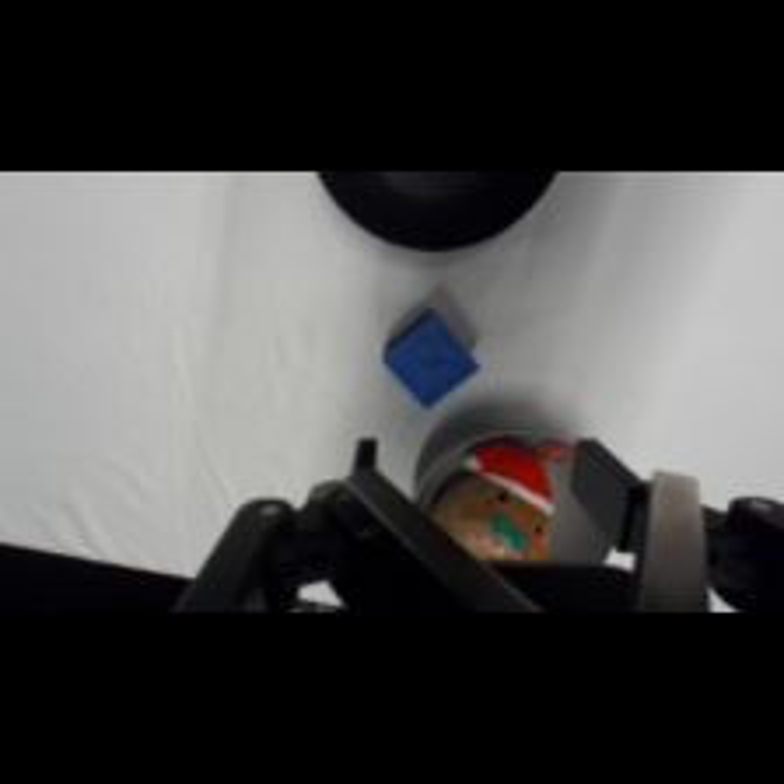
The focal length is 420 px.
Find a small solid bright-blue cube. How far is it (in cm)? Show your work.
Pixel: (428, 362)
Edges: (407, 334), (454, 390)
Apparent size = √((454 − 407)² + (390 − 334)²) = 73 px
True size ≈ 5.8 cm
Depth = focal length × true size / apparent size = 420 × 5.8 / 73 = 33.4 cm
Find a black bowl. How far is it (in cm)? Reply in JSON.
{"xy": [421, 211], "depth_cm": 33.2}
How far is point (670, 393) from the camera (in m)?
0.385
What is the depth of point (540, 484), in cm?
36.9
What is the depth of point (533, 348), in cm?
37.4
